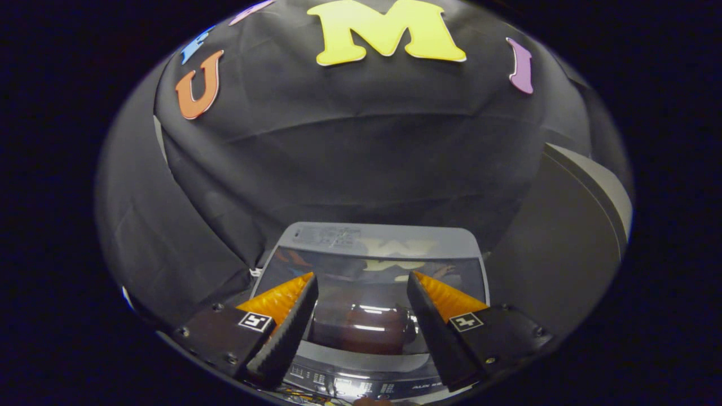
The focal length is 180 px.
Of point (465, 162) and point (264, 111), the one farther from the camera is point (465, 162).
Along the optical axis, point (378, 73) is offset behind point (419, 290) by 20.3 centimetres.
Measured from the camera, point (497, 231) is 73.2 centimetres away.
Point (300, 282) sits 12.7 centimetres from the camera.
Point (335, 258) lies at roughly 26.4 centimetres from the camera.
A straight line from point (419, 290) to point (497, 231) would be 88.3 centimetres long.
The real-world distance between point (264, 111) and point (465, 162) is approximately 62.3 centimetres.
